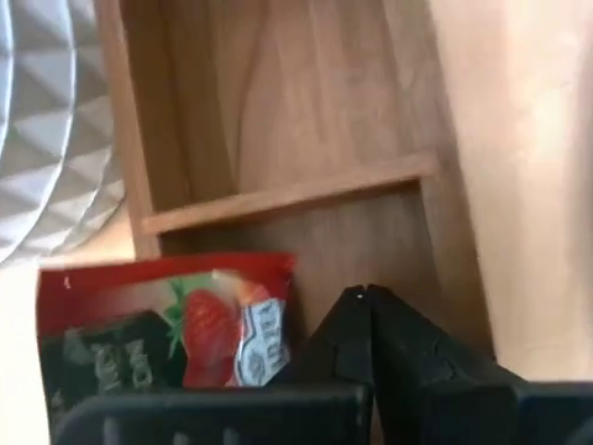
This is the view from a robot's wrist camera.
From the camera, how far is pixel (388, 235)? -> 0.111 m
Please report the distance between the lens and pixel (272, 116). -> 0.129 m
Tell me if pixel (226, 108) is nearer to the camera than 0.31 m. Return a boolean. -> True
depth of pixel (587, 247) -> 0.101 m
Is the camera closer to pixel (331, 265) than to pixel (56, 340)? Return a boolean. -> False
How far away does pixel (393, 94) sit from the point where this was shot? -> 0.114 m
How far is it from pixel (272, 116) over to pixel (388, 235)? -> 0.053 m
